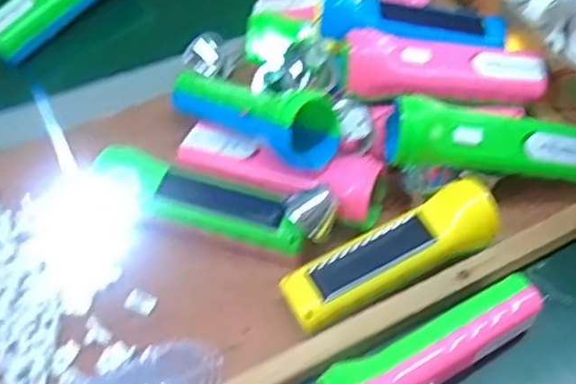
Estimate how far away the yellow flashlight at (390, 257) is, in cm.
45.4
